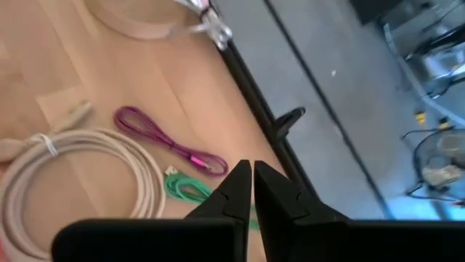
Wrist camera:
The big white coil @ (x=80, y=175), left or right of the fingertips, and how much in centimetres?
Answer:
left: 17.0
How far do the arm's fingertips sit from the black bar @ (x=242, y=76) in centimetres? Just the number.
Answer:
27.1
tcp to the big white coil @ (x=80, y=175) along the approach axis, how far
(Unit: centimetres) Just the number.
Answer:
11.8
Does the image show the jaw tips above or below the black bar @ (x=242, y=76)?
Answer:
below
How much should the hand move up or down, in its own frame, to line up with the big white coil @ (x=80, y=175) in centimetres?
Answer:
down: 7.6
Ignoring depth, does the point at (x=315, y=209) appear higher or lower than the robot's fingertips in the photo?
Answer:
lower
